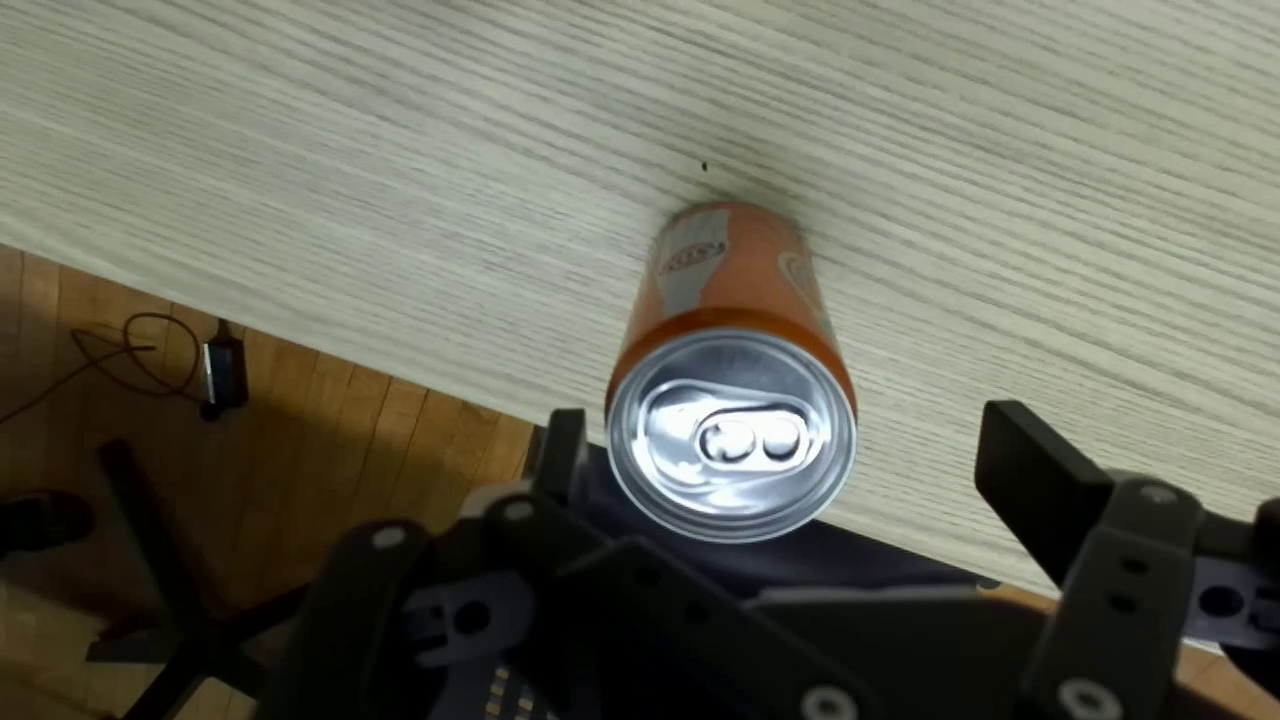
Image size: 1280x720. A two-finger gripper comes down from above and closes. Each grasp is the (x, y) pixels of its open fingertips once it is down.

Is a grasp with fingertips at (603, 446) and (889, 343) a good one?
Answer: Yes

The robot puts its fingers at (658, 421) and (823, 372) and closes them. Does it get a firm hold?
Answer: No

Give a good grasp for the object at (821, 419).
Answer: [[579, 377], [886, 378]]

